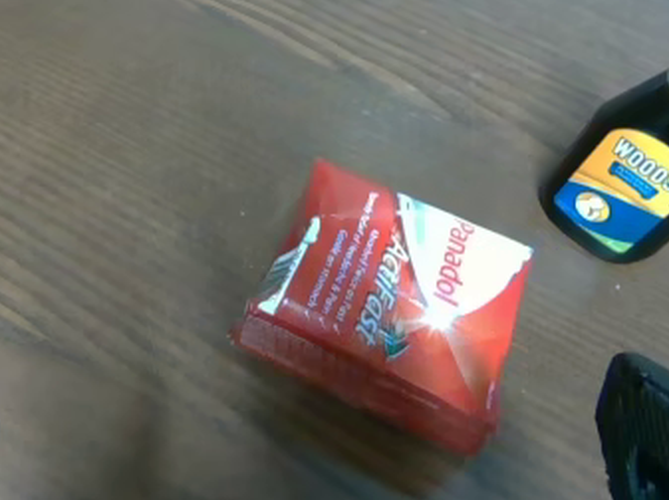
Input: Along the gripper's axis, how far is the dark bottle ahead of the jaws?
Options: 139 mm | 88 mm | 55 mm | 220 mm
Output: 139 mm
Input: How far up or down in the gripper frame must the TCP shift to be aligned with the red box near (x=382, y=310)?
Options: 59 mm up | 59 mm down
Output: 59 mm down
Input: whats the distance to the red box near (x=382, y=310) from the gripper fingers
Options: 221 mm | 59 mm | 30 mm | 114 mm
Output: 114 mm
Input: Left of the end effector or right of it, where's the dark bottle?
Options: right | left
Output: right
